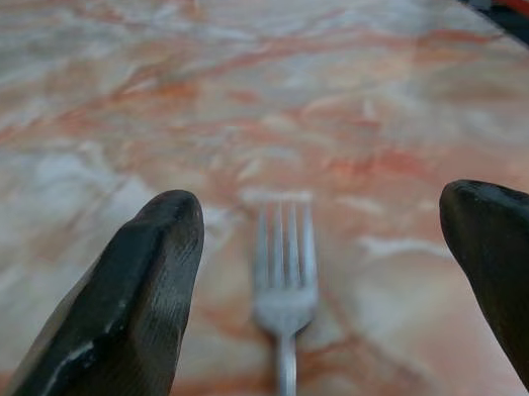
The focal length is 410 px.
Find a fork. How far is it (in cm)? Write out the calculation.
Location: (283, 281)
Edges: (253, 305), (317, 305)
Size in the image = 317 − 253 = 64 px
Physical size ≈ 2.3 cm
Distance from the camera = focal length × physical size ÷ size in the image = 410 × 2.3 ÷ 64 = 14.7 cm
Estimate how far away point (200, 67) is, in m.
0.359
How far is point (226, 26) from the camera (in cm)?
46.5
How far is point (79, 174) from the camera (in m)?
0.223
